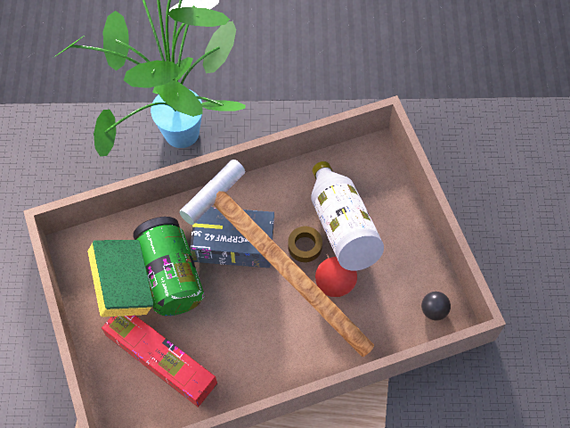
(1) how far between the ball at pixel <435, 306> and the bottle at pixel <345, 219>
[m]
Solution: 0.18 metres
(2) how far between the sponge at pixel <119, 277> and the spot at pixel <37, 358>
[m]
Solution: 0.18 metres
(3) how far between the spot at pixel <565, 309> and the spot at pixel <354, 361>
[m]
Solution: 0.33 metres
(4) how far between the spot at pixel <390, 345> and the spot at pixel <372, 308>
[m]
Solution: 0.06 metres
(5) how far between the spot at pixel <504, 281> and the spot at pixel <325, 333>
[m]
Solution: 0.29 metres
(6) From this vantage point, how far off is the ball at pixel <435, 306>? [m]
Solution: 1.36 metres
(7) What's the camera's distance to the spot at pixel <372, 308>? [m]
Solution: 1.40 metres
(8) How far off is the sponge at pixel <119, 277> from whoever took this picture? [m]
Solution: 1.33 metres
